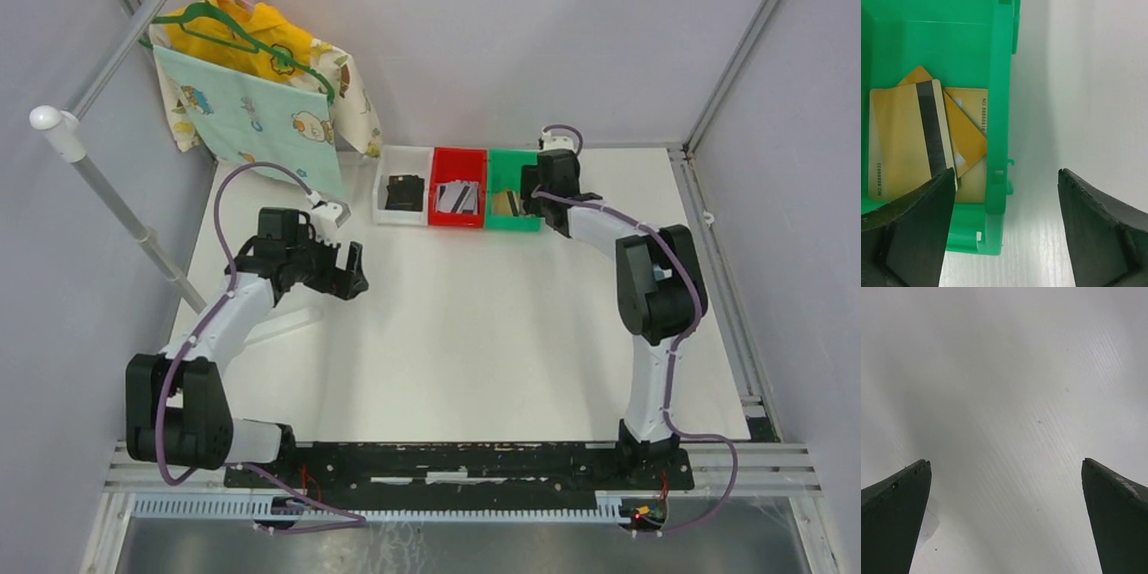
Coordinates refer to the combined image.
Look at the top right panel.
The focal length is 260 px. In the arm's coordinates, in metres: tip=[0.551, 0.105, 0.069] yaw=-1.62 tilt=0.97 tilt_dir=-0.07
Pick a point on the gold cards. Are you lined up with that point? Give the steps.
Gold cards: at (905, 143)
Where the gripper would land, going straight down: (1005, 173)
Offset right in the image ≈ -0.077 m
Offset up in the image ≈ 0.022 m
Image right, in the arm's axes = (cos(yaw), sin(yaw)) = (cos(-1.62), sin(-1.62)) = (-0.049, -0.999)
Image up, in the arm's axes = (-sin(yaw), cos(yaw)) = (0.999, -0.049)
Move = offset right × image right + offset up × image up = -0.077 × (-0.049, -0.999) + 0.022 × (0.999, -0.049) = (0.026, 0.076) m
New position = tip + move = (0.551, 0.105) + (0.026, 0.076) = (0.577, 0.181) m
Distance to move = √(0.026² + 0.076²) = 0.080 m
Lined up (within 0.02 m)? 0.080 ≥ 0.02, so no
